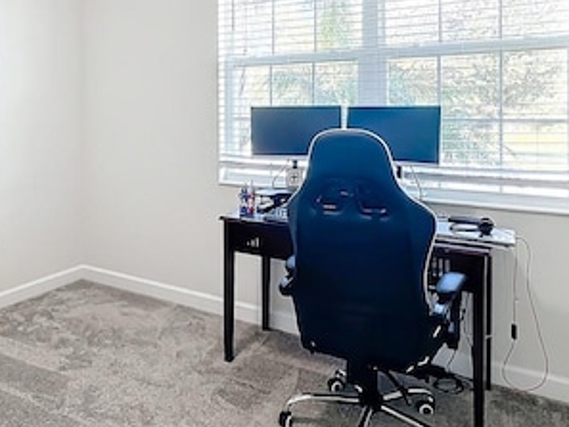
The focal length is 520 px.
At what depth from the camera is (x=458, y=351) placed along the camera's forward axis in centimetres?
291

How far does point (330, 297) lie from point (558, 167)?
4.20ft

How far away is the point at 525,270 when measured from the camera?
274 cm

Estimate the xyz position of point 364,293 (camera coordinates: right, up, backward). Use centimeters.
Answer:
(26, -27, -205)

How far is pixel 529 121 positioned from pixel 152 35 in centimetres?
227

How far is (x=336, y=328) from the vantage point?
2.15 metres

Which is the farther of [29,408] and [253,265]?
[253,265]

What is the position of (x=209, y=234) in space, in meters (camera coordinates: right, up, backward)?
(-0.51, -0.12, -3.45)

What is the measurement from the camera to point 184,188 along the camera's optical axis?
3484 mm

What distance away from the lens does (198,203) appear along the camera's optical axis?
3.46 meters

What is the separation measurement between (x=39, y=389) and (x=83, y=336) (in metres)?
0.57

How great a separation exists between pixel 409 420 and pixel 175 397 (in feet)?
3.18

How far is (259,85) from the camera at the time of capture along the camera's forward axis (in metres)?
3.19

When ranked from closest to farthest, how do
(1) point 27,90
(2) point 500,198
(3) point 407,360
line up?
(3) point 407,360
(2) point 500,198
(1) point 27,90

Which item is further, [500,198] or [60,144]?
[60,144]

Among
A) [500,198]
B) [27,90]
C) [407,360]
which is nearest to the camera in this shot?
[407,360]

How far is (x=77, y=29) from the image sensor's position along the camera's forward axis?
11.8 feet

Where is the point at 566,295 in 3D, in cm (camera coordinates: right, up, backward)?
(118, -32, -271)

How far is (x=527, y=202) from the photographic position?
2.71 m

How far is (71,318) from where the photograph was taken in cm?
321

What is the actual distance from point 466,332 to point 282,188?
3.74 ft

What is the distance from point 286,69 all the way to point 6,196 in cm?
200
